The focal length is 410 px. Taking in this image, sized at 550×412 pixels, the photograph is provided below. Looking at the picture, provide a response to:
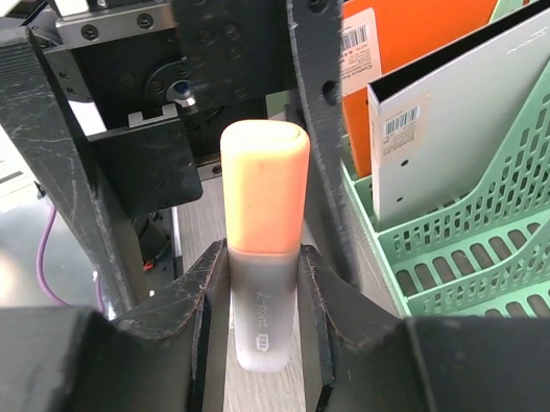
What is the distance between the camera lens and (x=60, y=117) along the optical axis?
136 mm

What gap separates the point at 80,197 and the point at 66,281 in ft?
2.067

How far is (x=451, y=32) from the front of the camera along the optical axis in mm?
366

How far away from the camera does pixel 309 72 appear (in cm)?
14.9

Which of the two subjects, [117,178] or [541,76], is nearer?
[117,178]

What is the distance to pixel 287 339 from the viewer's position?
16.8 cm

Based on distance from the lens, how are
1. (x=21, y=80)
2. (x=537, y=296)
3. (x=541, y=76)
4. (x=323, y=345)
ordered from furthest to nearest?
(x=537, y=296)
(x=541, y=76)
(x=21, y=80)
(x=323, y=345)

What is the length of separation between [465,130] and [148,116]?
28.3cm

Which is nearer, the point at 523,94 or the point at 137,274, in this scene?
the point at 137,274

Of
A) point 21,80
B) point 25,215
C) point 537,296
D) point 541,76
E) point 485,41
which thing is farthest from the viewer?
point 25,215

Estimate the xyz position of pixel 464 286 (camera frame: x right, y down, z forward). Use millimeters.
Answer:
(191, 81, 410)

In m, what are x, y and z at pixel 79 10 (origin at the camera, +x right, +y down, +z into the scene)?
(-0.072, -0.072, 0.148)

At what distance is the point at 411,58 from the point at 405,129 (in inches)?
4.11

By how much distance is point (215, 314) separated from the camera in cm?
9.5

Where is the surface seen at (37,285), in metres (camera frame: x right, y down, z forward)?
(-0.412, 0.137, 0.701)

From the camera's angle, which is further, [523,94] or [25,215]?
[25,215]

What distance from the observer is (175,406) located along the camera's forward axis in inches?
2.45

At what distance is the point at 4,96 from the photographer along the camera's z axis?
0.424 feet

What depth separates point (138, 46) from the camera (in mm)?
163

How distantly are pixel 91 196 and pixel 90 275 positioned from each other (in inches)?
23.63

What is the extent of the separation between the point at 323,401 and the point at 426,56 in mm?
252

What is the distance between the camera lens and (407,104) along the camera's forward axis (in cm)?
28.2

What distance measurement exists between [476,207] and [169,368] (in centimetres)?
46.8
